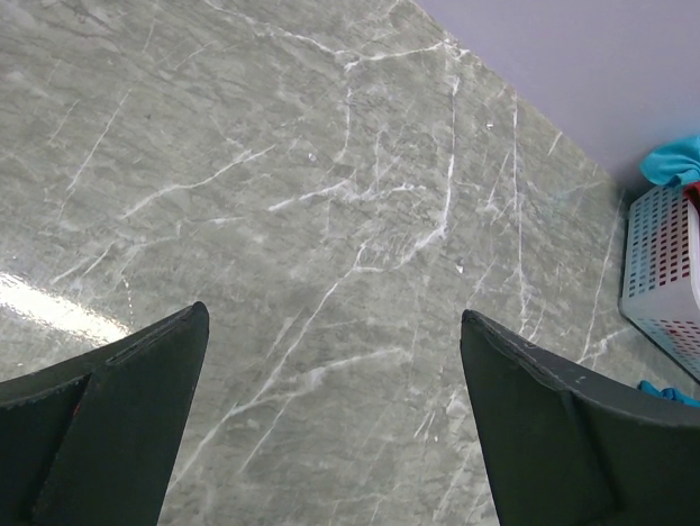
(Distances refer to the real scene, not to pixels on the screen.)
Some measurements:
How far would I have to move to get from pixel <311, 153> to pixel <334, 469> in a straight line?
Between pixel <311, 153> and pixel <334, 469>, the distance is 249 millimetres.
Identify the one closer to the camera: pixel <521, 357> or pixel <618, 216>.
Between pixel <521, 357> and pixel <618, 216>, the one that comes first in depth is pixel <521, 357>.
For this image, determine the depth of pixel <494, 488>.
The distance from the camera to pixel <494, 488> is 113 millimetres.
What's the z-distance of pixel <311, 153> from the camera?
Seen from the camera, pixel <311, 153> lies at a depth of 374 millimetres.
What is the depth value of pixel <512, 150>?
Relative to the camera, pixel <512, 150> sits at a depth of 530 millimetres.
